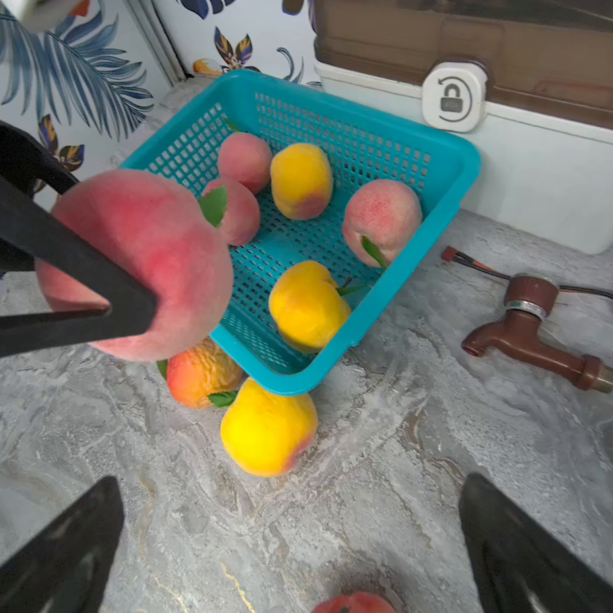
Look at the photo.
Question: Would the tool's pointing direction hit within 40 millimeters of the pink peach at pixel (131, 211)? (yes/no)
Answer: No

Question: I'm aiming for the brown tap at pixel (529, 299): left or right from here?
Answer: Right!

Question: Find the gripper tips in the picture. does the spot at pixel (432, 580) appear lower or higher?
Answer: The spot at pixel (432, 580) is lower in the picture.

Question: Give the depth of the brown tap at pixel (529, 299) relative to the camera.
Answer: 294 millimeters, roughly.

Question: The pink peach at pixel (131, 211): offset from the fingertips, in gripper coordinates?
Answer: In the gripper's own frame, the offset from the fingertips to the pink peach at pixel (131, 211) is 61 millimeters to the left, 59 millimeters up and 64 millimeters forward.

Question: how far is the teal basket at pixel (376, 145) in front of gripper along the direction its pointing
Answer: Still 323 millimeters.

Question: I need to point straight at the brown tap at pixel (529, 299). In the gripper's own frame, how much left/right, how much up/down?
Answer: Aligning the claw with the brown tap at pixel (529, 299) in the end effector's frame takes 200 millimeters to the right and 43 millimeters down.

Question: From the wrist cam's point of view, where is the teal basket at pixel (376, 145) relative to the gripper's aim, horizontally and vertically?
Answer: Shift 82 millimeters to the right and 63 millimeters up.

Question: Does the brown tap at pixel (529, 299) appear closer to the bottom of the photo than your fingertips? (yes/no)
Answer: No.

